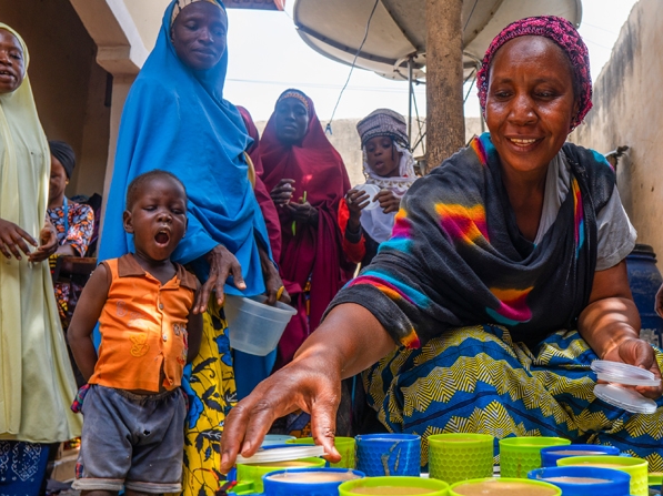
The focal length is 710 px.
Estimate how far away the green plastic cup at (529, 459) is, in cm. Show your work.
Edges: (498, 443), (570, 443)
Physical size ~ 11.0 cm
Size in the image = 570 - 498 = 72 px
Distance = focal length * physical size / size in the image = 710 * 11.0 / 72 = 108.5 cm
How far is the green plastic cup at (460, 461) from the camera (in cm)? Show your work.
Edges: (427, 458), (494, 458)
Physical size ~ 9.9 cm
Size in the image = 494 - 427 = 67 px
Distance = focal length * physical size / size in the image = 710 * 9.9 / 67 = 104.9 cm
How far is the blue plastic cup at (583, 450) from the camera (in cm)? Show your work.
Edges: (540, 459), (619, 449)
Physical size ~ 11.5 cm
Size in the image = sqrt((619 - 540)**2 + (459 - 449)**2) = 80 px
Distance = focal length * physical size / size in the image = 710 * 11.5 / 80 = 102.1 cm
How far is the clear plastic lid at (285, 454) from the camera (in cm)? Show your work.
Edges: (236, 458), (323, 450)
Physical size ~ 11.9 cm
Size in the image = sqrt((323 - 236)**2 + (458 - 450)**2) = 87 px
Distance = focal length * physical size / size in the image = 710 * 11.9 / 87 = 97.1 cm
